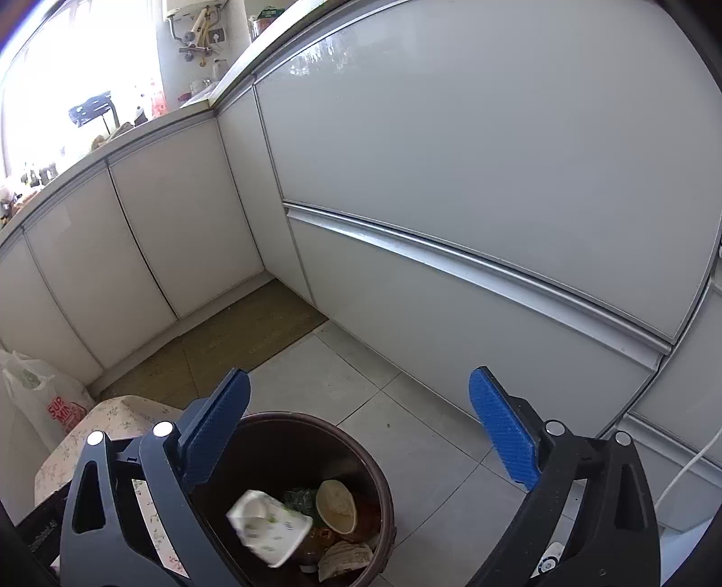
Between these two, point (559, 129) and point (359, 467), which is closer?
point (559, 129)

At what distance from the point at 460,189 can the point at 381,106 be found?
0.14 meters

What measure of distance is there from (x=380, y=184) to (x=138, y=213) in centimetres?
80.7

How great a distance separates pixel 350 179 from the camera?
38.5 cm

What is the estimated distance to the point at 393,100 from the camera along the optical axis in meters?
0.25

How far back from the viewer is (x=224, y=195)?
2.743 ft

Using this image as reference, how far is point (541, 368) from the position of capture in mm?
273

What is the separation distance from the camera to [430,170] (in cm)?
27.2

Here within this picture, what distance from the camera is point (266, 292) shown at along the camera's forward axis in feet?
3.50

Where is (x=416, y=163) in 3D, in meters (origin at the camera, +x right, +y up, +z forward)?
(0.061, 0.145, 0.281)

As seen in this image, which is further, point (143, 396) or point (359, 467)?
point (143, 396)

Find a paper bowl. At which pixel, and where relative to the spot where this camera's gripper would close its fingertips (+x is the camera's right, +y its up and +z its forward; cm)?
(336,500), offset (-4.0, -29.8, 23.2)

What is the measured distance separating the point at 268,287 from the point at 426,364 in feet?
2.62

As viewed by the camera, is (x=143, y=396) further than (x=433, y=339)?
Yes

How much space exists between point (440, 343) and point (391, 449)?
267 millimetres

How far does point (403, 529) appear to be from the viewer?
0.36m

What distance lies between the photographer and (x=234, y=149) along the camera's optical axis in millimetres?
702

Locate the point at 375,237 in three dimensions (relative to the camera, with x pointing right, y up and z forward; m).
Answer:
(0.021, 0.085, 0.412)
